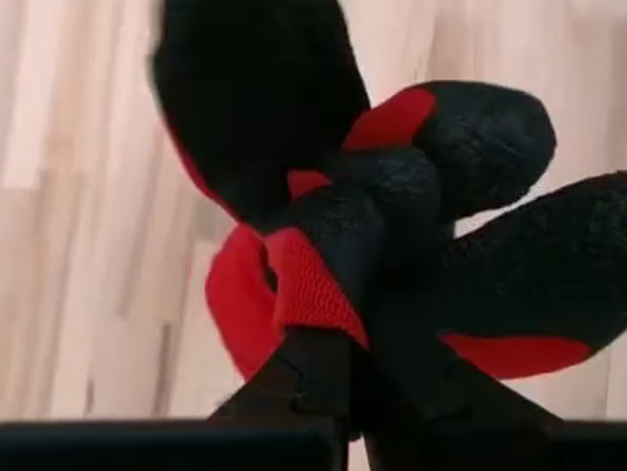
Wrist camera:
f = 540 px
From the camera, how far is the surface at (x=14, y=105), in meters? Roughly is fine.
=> It's 0.32m away.
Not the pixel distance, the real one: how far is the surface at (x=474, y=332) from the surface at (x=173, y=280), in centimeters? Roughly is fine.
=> About 24cm apart.
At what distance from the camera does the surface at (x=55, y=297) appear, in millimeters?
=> 314mm, roughly.
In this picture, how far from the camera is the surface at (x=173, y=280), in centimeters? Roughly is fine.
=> It's 32cm away.
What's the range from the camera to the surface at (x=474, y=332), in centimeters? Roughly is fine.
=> Around 11cm.
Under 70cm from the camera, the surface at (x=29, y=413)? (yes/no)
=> Yes.
